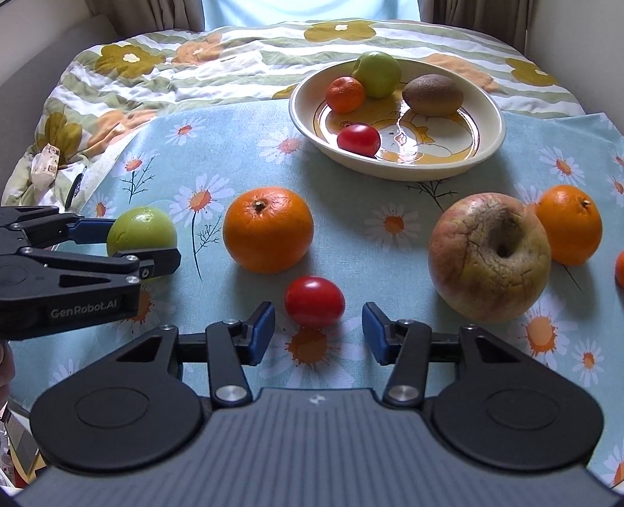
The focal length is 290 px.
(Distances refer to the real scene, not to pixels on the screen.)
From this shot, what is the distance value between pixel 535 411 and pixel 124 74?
1270 millimetres

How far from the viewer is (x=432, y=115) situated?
0.24 m

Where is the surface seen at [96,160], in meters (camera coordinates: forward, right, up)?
(0.642, -0.622, 0.256)

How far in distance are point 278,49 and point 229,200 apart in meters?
0.84

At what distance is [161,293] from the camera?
19.5cm

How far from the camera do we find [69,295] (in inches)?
3.34

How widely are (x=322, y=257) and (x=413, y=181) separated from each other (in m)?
0.09

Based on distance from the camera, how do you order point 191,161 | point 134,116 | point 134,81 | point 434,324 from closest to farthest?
1. point 434,324
2. point 191,161
3. point 134,116
4. point 134,81

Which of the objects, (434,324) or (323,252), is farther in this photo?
(323,252)

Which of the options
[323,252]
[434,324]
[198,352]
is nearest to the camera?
[198,352]

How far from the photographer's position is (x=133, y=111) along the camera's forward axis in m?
0.75

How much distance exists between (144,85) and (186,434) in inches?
44.76

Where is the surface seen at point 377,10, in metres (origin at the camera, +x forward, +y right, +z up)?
(1.063, 0.327, 1.208)

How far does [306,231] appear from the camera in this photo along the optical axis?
6.87 inches

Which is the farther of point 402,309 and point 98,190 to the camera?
point 98,190

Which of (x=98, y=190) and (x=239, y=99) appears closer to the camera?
(x=98, y=190)

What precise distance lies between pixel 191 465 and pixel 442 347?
8.0 cm

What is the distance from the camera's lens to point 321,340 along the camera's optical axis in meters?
0.17

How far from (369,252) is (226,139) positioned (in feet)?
0.63

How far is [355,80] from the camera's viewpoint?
0.798 ft

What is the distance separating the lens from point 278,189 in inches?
6.98

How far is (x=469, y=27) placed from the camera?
928mm

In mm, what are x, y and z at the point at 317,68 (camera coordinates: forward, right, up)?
(699, 15, 511)
